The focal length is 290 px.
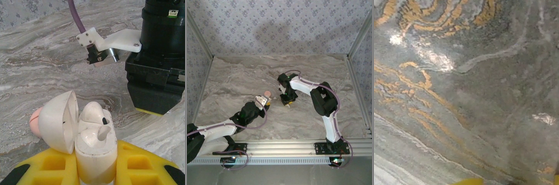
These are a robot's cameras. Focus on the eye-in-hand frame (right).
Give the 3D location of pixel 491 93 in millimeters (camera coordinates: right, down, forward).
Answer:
(7, 0, 80)

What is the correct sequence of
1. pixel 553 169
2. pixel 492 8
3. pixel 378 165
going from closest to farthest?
pixel 492 8
pixel 553 169
pixel 378 165

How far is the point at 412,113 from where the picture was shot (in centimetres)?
9.2

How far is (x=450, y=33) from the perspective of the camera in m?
0.074

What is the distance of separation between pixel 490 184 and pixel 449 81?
4.0 cm

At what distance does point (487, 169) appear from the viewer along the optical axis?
9.5 centimetres

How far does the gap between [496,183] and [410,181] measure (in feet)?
0.103

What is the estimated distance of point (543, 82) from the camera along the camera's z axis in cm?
7.4

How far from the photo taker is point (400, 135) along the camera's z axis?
9.8 centimetres

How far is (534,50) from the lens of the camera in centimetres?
7.0

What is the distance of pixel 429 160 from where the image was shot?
0.328ft

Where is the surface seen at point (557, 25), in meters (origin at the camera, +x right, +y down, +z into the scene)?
(0.021, -0.016, 0.065)

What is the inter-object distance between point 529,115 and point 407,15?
0.042 metres

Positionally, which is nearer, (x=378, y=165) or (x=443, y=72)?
(x=443, y=72)

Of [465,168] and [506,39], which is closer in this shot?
[506,39]

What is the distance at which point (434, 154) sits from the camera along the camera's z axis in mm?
98

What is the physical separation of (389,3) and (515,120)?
0.148 feet

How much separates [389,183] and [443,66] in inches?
2.19

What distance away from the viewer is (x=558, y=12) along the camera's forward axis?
0.208ft

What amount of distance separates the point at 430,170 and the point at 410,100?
0.028 meters

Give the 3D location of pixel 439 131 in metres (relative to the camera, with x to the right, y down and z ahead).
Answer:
(-0.008, 0.012, 0.092)

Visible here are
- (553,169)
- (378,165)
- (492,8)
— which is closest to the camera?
(492,8)
